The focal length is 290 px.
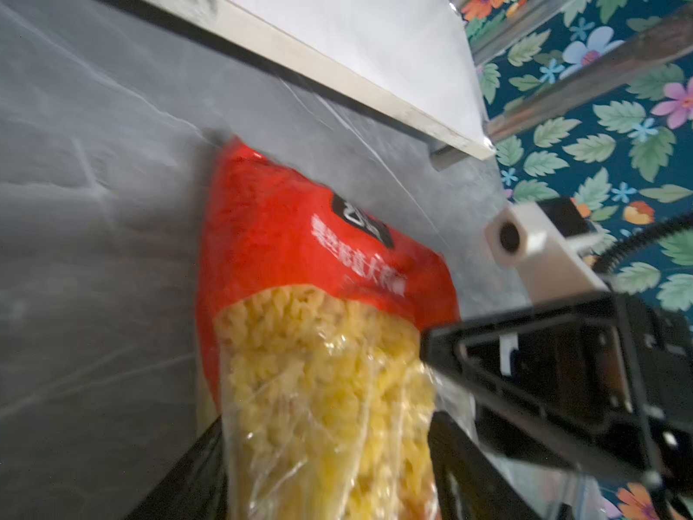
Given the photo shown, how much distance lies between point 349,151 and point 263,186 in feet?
0.433

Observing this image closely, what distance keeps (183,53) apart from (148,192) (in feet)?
0.281

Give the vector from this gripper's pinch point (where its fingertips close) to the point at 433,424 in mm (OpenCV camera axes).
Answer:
(31, -4, -2)

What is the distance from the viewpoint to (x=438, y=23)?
299mm

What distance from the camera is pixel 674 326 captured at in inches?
4.29

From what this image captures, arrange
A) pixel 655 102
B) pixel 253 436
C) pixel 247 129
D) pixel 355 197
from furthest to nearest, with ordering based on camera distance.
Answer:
pixel 655 102
pixel 355 197
pixel 247 129
pixel 253 436

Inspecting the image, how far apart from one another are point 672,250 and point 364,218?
60.7cm

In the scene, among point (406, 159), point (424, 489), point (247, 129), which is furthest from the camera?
point (406, 159)

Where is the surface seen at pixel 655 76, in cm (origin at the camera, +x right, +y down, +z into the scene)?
(49.2, -27.2, 48.3)

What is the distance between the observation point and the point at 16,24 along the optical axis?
0.117 m

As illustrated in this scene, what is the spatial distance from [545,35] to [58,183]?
0.772 metres

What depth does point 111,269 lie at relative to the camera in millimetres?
121

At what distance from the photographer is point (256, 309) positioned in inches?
4.49

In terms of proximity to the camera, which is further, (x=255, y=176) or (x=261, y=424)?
(x=255, y=176)

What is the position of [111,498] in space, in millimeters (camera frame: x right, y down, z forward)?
(-89, 85, 106)

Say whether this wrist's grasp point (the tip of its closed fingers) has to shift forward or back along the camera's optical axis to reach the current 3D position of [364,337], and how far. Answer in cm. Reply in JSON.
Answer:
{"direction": "forward", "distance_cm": 4.2}

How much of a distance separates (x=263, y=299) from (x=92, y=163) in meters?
0.096

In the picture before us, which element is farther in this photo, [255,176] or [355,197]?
[355,197]

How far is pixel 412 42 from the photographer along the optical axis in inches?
9.41

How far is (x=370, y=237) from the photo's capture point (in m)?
0.170

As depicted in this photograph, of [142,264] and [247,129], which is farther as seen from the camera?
[247,129]

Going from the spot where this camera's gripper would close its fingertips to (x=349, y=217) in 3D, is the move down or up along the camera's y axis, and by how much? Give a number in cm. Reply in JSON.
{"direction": "up", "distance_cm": 7.4}

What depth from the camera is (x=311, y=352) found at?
118 millimetres

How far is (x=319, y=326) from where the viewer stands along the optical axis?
123 mm

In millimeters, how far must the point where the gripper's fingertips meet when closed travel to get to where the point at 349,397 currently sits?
25

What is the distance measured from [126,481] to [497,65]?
31.97 inches

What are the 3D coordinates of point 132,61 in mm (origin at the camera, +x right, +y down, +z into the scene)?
(-109, -95, 145)
